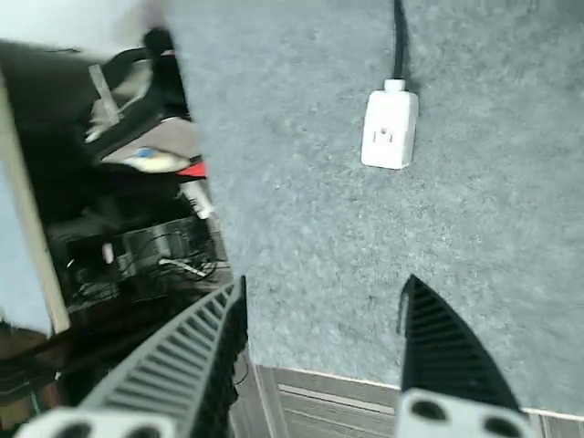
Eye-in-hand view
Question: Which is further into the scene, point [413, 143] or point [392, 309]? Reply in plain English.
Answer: Between point [413, 143] and point [392, 309], the object deeper in the scene is point [392, 309].

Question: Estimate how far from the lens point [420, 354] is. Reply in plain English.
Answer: Judging by eye, point [420, 354] is 0.090 m from the camera.

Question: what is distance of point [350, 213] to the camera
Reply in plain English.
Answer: From where the picture was taken, point [350, 213] is about 0.343 m away.

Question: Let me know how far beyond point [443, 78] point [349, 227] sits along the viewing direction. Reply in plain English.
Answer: Point [349, 227] is farther from the camera than point [443, 78] by 0.076 m.

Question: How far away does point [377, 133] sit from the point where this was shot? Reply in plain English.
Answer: Seen from the camera, point [377, 133] lies at a depth of 0.285 m.

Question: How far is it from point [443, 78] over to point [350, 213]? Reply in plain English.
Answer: Point [350, 213] lies at a distance from point [443, 78] of about 0.123 m.

